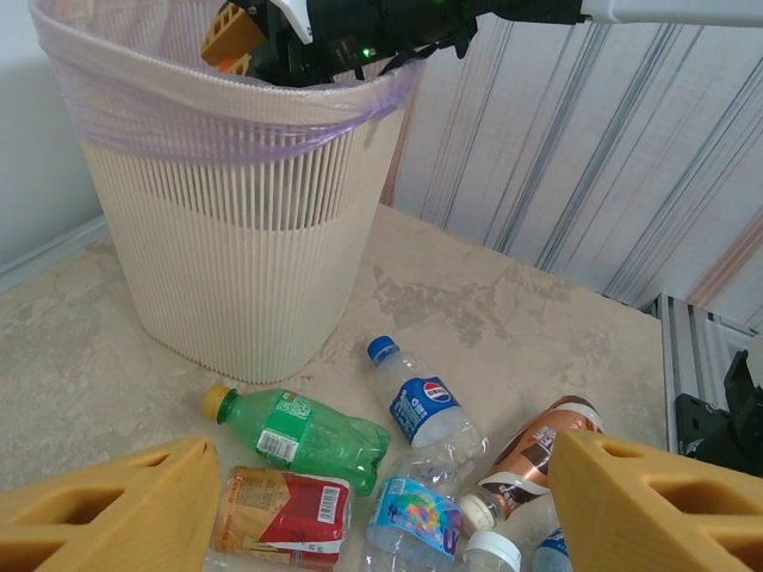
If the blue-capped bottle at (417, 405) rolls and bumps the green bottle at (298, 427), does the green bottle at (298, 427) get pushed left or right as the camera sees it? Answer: left
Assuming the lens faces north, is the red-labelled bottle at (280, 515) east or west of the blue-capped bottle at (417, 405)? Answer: west
